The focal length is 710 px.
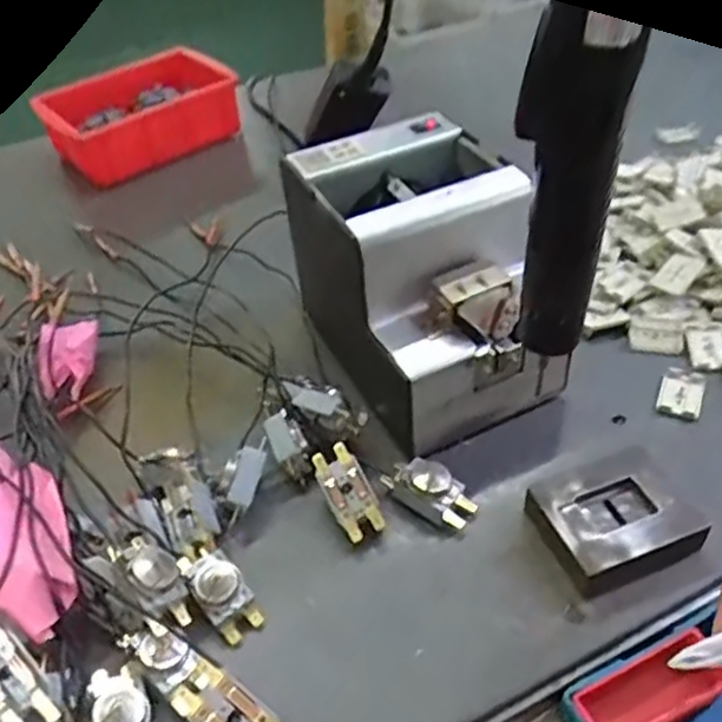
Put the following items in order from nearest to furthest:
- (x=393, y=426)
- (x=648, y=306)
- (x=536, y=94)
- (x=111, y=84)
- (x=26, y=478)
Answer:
(x=536, y=94), (x=26, y=478), (x=393, y=426), (x=648, y=306), (x=111, y=84)

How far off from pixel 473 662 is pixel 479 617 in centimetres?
2.7

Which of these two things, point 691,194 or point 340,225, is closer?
point 340,225

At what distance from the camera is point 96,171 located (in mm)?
726

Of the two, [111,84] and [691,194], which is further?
[111,84]

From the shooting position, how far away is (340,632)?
39.5 centimetres

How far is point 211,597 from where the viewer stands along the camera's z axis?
0.387 meters

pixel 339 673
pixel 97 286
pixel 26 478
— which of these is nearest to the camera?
pixel 339 673

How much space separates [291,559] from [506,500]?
0.455ft

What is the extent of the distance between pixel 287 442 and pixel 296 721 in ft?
0.534

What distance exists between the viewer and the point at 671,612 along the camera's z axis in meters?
0.399

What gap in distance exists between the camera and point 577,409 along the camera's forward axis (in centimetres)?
49.7

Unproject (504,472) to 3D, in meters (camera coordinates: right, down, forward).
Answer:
(0.111, 0.086, 0.548)

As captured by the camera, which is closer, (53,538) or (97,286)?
(53,538)

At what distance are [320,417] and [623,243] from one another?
320 millimetres

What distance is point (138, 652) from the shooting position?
36.3 cm

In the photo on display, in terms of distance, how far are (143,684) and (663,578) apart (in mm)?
290

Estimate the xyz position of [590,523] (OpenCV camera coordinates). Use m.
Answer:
(0.131, 0.093, 0.406)

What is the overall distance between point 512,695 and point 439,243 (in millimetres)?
270

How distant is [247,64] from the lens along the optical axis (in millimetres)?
1389

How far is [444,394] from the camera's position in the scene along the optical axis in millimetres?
436

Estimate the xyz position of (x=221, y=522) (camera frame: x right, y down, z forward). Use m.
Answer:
(-0.086, 0.099, 0.437)

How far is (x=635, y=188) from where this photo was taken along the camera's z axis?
668mm
